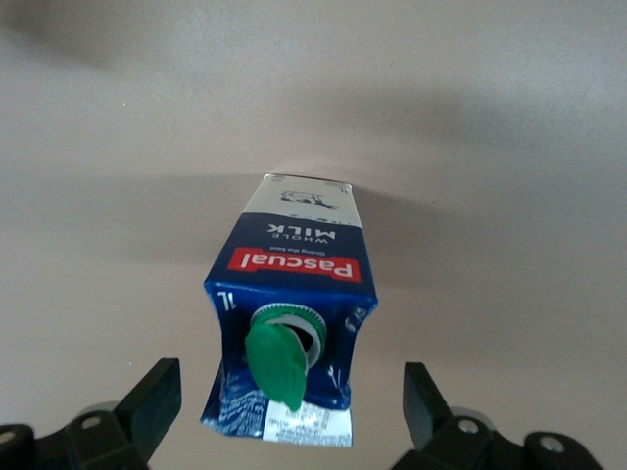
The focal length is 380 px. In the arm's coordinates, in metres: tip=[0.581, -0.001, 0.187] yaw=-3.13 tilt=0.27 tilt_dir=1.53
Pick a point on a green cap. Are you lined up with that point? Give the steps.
Green cap: at (279, 362)
Where the gripper would land: (307, 233)
Offset right in the picture ≈ -0.003 m
Offset up in the picture ≈ 0.026 m (measured in the arm's xy plane; from this camera angle, the point appears below the landing spot)
Picture right, in the arm's axes = (cos(yaw), sin(yaw)) = (cos(-3.13), sin(-3.13)) = (-1.000, -0.012)
Picture up, in the arm's axes = (-sin(yaw), cos(yaw)) = (0.012, -1.000)
Move = offset right × picture right + offset up × picture up = -0.003 × (-1.000, -0.012) + 0.026 × (0.012, -1.000) = (0.003, -0.026) m
Target = tip + move = (0.581, -0.001) + (0.003, -0.026) = (0.584, -0.027) m
Distance to move = √(0.003² + (-0.026)²) = 0.026 m
Lined up (within 0.02 m)? 0.026 ≥ 0.02, so no
